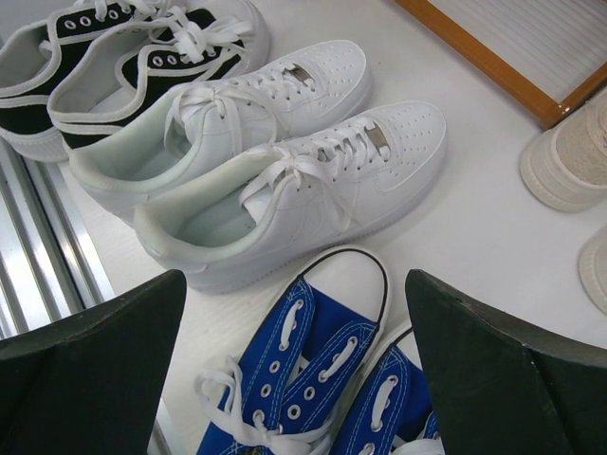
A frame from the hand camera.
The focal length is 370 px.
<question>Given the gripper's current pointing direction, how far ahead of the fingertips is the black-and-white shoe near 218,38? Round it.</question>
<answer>Around 29 centimeters to go.</answer>
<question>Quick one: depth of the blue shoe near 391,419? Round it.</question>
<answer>I'd estimate 25 centimeters.</answer>
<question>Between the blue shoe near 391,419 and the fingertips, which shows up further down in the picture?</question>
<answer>In the picture, the blue shoe near 391,419 appears further down.</answer>
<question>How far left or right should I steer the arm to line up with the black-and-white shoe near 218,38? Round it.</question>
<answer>8 centimeters left.</answer>
